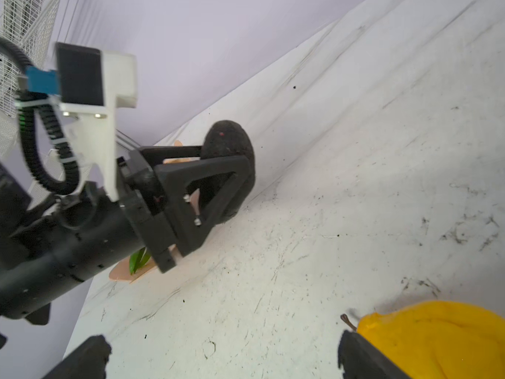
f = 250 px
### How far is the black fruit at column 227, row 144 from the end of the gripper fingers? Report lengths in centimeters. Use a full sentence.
The separation between the fingertips and the black fruit at column 227, row 144 measures 15.8 centimeters.

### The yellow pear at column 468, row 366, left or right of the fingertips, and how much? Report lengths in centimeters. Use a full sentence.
In the left-right direction, the yellow pear at column 468, row 366 is displaced from the claw by 10.8 centimeters right.

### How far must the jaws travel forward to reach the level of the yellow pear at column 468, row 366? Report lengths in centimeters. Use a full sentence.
Depth-wise, along the approach, the yellow pear at column 468, row 366 lies in front of the fingers by 0.6 centimeters.

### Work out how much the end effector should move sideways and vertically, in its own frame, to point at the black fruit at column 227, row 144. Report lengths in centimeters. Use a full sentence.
The alignment correction needed for the black fruit at column 227, row 144 in the end effector's frame is 0.4 centimeters right and 3.8 centimeters up.

